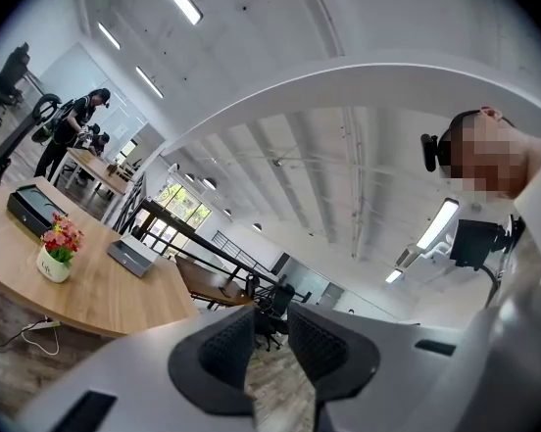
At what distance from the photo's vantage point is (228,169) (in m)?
6.135

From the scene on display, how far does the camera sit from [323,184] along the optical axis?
363.9cm

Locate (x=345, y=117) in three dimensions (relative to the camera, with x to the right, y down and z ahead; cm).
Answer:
(101.6, -137.6, 173.1)

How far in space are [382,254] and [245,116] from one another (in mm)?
4915

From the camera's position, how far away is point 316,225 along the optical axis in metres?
5.910

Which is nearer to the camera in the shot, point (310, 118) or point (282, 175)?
point (310, 118)

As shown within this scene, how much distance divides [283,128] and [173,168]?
2718 mm

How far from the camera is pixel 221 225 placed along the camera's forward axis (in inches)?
282.48

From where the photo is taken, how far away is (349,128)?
184.0cm

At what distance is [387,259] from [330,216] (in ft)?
7.415

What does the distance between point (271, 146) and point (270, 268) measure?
16.626 feet

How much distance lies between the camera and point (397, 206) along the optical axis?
2364 mm

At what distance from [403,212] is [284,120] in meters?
3.039

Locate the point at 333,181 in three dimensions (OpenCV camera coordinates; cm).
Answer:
(146.7, -81.7, 329.2)

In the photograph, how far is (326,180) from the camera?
3.442 m

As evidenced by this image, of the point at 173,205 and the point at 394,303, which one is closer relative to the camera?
the point at 394,303

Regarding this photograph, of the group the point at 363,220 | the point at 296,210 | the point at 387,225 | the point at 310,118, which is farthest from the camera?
the point at 296,210

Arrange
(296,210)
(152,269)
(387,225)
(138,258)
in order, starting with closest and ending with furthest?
1. (138,258)
2. (152,269)
3. (387,225)
4. (296,210)

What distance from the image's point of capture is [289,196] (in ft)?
17.260

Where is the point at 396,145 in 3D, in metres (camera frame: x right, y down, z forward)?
(1.809, -1.062, 1.682)

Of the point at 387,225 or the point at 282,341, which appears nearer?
the point at 282,341

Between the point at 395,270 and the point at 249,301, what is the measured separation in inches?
143.77

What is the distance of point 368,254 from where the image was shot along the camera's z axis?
4.464 meters
